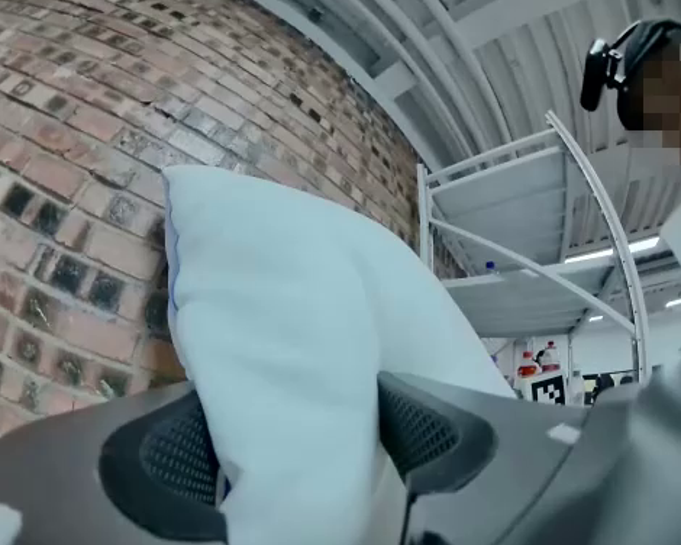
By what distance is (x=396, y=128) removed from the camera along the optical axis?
1.078 m

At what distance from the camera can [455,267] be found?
1.317 meters

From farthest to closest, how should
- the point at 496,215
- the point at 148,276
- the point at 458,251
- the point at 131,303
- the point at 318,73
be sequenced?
the point at 458,251, the point at 496,215, the point at 318,73, the point at 148,276, the point at 131,303

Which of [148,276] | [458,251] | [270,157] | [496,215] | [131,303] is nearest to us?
[131,303]

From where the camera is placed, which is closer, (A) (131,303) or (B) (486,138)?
(A) (131,303)

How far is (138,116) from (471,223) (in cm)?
128.2

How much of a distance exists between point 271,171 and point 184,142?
194 millimetres

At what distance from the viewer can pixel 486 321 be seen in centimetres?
102.2

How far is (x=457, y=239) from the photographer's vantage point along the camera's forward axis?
44.97 inches

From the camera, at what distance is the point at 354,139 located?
0.727m

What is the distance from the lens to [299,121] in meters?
0.542

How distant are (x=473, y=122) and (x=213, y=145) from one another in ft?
4.993

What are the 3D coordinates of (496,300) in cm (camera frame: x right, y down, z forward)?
(59.2, 10.6, 76.6)

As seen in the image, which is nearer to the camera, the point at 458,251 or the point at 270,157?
the point at 270,157

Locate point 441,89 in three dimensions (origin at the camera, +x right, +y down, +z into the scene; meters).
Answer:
(0.633, -1.054, 1.032)

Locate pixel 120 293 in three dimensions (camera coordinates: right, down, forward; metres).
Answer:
(-0.306, 0.032, 0.214)

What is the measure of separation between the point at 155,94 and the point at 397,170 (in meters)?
0.924

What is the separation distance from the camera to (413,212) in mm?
968

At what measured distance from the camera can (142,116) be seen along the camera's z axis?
0.247 m

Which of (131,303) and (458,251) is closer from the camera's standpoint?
(131,303)

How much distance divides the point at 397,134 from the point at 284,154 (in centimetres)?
86.8

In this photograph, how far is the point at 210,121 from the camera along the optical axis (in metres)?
0.350

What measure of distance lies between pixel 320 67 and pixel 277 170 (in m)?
0.652
